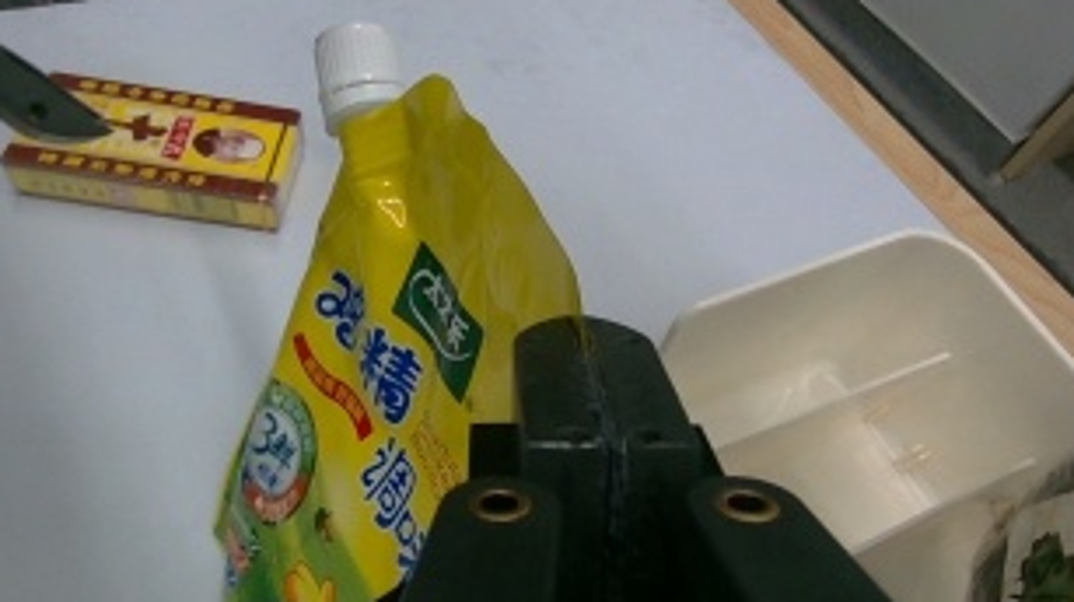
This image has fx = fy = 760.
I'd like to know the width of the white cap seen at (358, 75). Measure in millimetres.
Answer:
Around 17mm, I'd say.
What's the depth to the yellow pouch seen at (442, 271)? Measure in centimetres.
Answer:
The depth is 16.1cm.
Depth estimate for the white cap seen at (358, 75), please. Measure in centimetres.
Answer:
It's roughly 16.9cm from the lens.
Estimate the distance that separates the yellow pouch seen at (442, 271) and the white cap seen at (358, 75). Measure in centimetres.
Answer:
Around 4.9cm.
